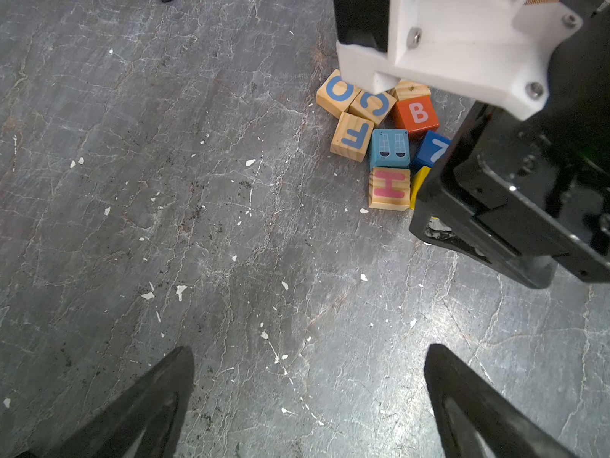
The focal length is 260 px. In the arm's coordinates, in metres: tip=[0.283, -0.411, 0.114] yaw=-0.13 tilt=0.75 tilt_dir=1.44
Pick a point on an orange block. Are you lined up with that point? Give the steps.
Orange block: pixel (415, 116)
Where the gripper would land, going straight down: (310, 330)
Offset right in the image: about 0.090 m
Offset up in the image: about 0.159 m
Image right, in the arm's axes = (cos(yaw), sin(yaw)) = (cos(-0.13), sin(-0.13)) = (0.992, -0.130)
Image up, in the arm's axes = (-sin(yaw), cos(yaw)) = (0.130, 0.992)
Move = offset right * image right + offset up * image up = 0.090 * (0.992, -0.130) + 0.159 * (0.130, 0.992) = (0.110, 0.146) m
New position = tip + move = (0.283, -0.411) + (0.110, 0.146) = (0.393, -0.265) m
Length of the move = sqrt(0.110^2 + 0.146^2) = 0.183 m
Lined up (within 0.02 m)? 0.183 >= 0.02, so no
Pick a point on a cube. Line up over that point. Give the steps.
Cube: pixel (390, 140)
Where the gripper would land, going straight down: (310, 330)
Offset right in the image: about 0.066 m
Offset up in the image: about 0.137 m
Image right, in the arm's axes = (cos(yaw), sin(yaw)) = (cos(-0.13), sin(-0.13)) = (0.992, -0.130)
Image up, in the arm's axes = (-sin(yaw), cos(yaw)) = (0.130, 0.992)
Move = offset right * image right + offset up * image up = 0.066 * (0.992, -0.130) + 0.137 * (0.130, 0.992) = (0.083, 0.127) m
New position = tip + move = (0.283, -0.411) + (0.083, 0.127) = (0.366, -0.284) m
Length of the move = sqrt(0.083^2 + 0.127^2) = 0.152 m
Already lined up (within 0.02 m)? 0.152 >= 0.02, so no
